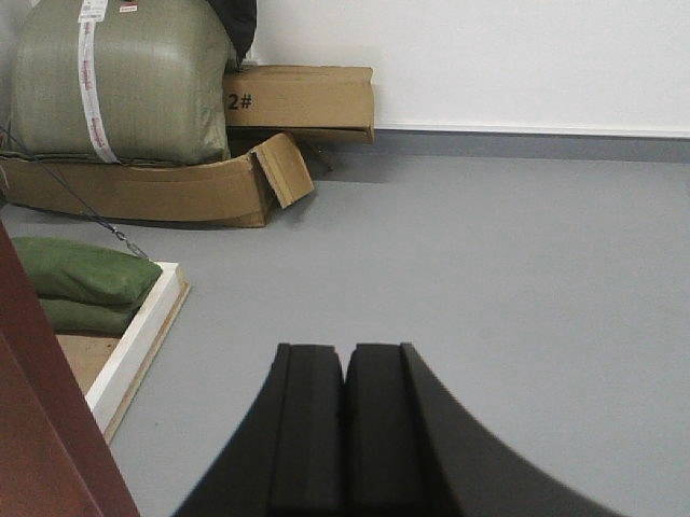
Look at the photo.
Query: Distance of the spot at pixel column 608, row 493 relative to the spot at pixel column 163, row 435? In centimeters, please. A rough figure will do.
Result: approximately 91 centimeters
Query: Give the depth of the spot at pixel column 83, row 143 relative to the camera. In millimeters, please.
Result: approximately 1578 millimeters
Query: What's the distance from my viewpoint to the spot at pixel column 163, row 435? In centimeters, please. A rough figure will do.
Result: approximately 115 centimeters
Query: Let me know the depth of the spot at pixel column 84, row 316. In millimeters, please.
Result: approximately 1330 millimeters
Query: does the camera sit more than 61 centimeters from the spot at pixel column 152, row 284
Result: yep
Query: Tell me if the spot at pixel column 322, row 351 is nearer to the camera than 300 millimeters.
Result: yep
